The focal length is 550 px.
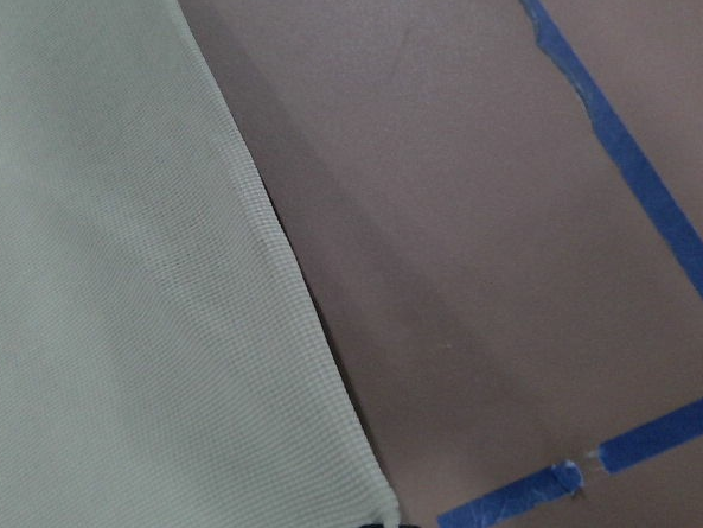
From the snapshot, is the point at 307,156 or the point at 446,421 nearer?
the point at 446,421

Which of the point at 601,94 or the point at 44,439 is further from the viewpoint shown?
the point at 44,439

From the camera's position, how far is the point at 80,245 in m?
0.25

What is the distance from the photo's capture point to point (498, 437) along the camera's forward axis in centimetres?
19.4

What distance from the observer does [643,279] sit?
0.624ft

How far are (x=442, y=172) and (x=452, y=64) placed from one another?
0.04 metres

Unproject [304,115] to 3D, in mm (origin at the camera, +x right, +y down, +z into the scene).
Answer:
(-20, -63, 232)

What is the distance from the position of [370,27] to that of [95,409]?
19.9cm

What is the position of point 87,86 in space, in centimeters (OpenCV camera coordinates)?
(-12.6, -8.5, 26.0)

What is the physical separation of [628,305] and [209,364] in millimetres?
157

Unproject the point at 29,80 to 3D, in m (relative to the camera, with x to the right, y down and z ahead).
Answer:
(-0.160, -0.091, 0.269)

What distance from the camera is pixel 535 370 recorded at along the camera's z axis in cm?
19.4

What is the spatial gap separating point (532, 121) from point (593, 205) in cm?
3.9

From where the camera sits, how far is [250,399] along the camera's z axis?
210mm

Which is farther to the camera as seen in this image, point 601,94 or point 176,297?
point 176,297

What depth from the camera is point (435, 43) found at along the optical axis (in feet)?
0.73

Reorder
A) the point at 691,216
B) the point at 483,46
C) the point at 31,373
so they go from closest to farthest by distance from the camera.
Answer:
the point at 691,216 → the point at 483,46 → the point at 31,373

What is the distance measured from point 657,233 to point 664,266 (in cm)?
1.2

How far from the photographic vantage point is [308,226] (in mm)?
224

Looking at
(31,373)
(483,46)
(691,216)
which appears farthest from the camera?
(31,373)

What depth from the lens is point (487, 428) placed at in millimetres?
196

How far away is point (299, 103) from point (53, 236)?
13.0cm

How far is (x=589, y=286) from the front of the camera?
194 millimetres
